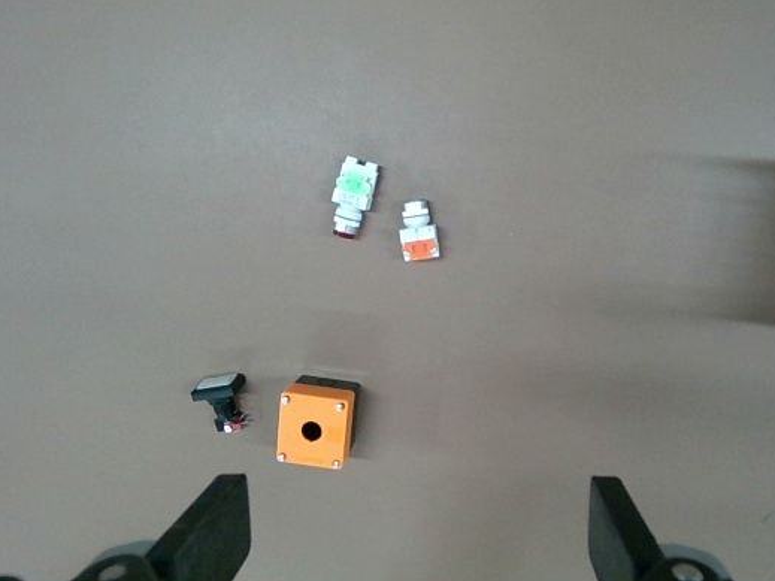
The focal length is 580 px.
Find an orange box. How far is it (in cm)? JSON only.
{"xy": [317, 406], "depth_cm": 59.9}
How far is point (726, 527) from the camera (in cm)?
66.3
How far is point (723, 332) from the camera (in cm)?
63.0
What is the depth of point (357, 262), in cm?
63.7
